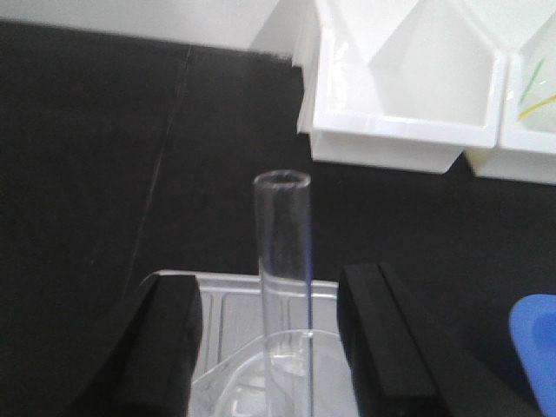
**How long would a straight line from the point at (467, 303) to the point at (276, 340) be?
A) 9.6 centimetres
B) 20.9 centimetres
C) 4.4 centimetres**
B

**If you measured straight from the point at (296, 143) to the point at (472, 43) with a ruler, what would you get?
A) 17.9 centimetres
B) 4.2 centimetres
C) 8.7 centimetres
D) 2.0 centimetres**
A

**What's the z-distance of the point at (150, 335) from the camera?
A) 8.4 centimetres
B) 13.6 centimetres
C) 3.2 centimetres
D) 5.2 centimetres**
A

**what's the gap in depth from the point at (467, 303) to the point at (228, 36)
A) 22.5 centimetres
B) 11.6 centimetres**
A

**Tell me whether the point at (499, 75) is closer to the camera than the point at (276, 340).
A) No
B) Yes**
A

